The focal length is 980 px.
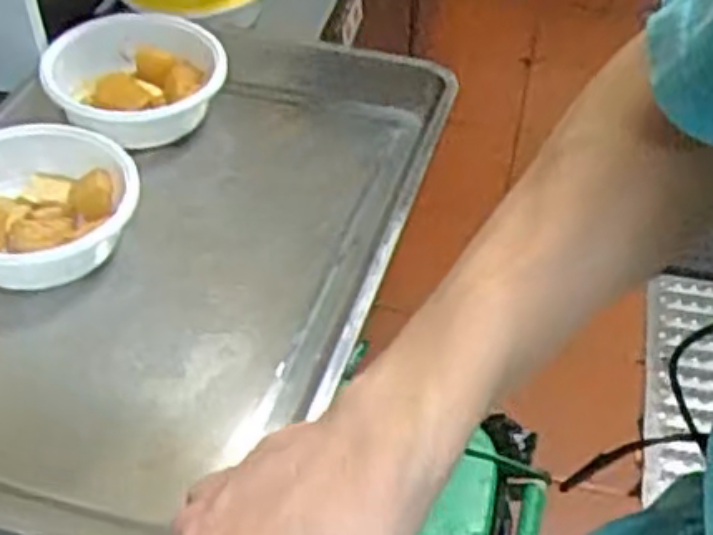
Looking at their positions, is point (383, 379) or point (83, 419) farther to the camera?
point (83, 419)

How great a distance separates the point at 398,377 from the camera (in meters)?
0.367

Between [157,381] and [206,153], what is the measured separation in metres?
0.292

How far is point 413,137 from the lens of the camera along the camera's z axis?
0.984 m

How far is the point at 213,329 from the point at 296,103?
313mm

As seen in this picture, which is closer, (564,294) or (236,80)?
(564,294)

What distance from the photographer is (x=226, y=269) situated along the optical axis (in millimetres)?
842

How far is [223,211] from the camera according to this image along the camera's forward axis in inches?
35.34

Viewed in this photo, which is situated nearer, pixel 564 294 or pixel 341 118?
pixel 564 294

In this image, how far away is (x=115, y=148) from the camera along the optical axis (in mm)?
900

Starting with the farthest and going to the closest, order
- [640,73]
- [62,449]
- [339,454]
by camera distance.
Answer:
[62,449], [640,73], [339,454]

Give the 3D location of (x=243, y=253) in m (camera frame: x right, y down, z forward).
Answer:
(-0.098, -0.012, 0.853)

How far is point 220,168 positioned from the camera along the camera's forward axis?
0.947 meters

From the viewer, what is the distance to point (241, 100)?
1011 mm

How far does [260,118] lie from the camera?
39.37 inches

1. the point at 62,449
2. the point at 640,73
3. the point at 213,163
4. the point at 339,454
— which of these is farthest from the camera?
the point at 213,163

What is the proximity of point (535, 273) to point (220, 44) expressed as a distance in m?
0.718

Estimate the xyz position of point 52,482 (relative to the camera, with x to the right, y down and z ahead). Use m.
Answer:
(-0.208, 0.147, 0.667)

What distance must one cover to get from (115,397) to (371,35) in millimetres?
1343

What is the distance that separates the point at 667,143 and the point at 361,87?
0.628 metres

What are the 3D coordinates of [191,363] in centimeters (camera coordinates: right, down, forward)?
(-12.8, 7.4, 75.9)

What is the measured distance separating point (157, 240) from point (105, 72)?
26.1cm

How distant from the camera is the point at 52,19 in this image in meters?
1.118
